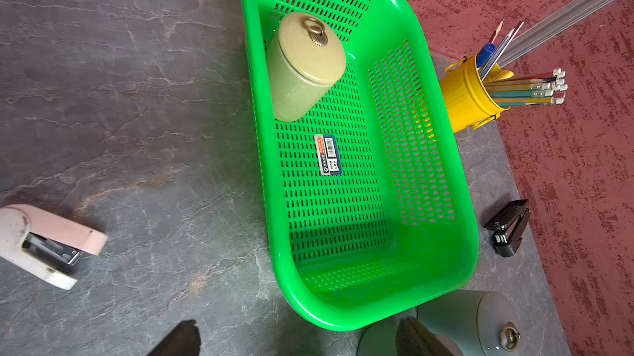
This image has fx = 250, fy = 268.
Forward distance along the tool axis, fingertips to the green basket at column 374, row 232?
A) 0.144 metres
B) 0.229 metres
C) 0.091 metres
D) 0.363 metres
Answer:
B
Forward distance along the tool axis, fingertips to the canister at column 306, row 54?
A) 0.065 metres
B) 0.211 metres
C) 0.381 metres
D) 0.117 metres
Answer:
B
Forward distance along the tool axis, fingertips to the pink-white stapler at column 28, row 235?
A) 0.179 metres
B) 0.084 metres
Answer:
B
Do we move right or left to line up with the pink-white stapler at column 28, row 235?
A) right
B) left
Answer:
B
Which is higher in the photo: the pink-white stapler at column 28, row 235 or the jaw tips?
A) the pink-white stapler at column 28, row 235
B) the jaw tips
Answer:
A
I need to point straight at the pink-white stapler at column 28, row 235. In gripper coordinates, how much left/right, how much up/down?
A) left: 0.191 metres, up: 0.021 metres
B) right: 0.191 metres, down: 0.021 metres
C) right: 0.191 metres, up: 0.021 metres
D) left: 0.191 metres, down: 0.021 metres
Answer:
D
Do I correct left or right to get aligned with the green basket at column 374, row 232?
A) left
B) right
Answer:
B
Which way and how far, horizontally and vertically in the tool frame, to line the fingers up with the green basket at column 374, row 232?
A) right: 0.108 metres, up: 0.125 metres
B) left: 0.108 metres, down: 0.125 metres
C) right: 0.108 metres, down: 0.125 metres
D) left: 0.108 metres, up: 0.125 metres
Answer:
C
